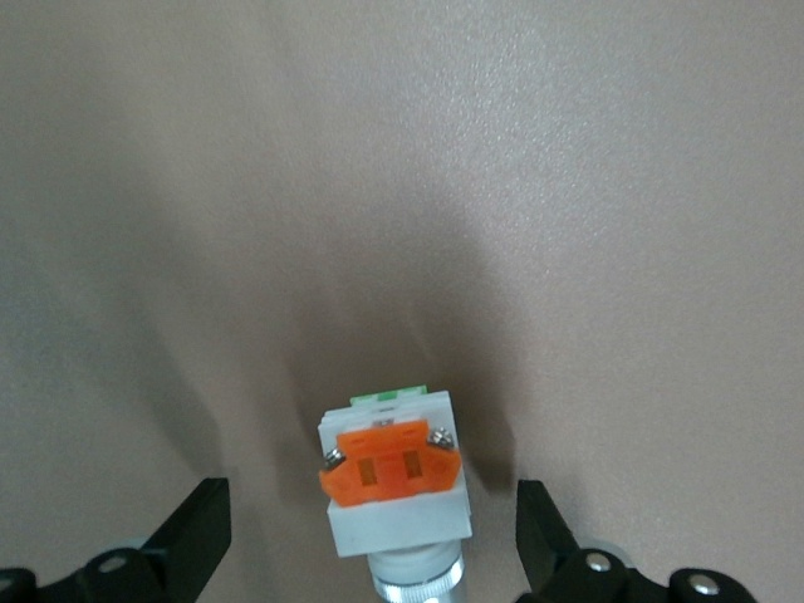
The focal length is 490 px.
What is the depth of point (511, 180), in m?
0.137
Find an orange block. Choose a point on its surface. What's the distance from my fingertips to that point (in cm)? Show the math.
Where the fingertips would meet: pixel (375, 491), depth ≈ 16.4 cm
Orange block: pixel (392, 464), depth ≈ 12.5 cm
Ahead = object depth - fingertip depth = 12.5 - 16.4 = -3.9 cm
Right of the fingertips ≈ 0.7 cm
Down from the fingertips ≈ -2.2 cm
Distance = sqrt(ahead^2 + right^2 + down^2) = sqrt((-3.9)^2 + 0.7^2 + (-2.2)^2) = 4.5 cm
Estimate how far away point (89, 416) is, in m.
0.153
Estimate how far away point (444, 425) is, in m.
0.130
